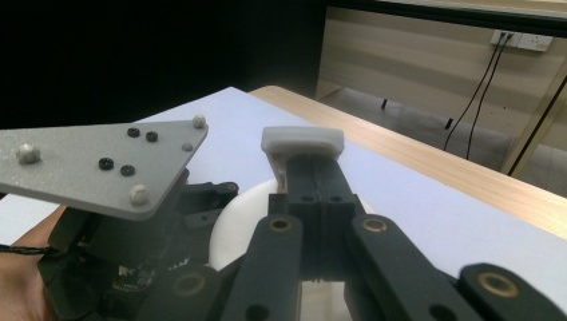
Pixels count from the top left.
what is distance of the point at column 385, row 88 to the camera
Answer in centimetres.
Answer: around 147.3 centimetres
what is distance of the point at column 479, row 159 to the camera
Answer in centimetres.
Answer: around 150.3 centimetres
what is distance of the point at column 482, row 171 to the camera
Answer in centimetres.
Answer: around 37.8 centimetres
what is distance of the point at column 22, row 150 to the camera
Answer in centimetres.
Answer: around 8.6 centimetres
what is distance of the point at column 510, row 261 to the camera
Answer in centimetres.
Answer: around 24.7 centimetres
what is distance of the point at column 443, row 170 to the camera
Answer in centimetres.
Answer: around 38.2 centimetres
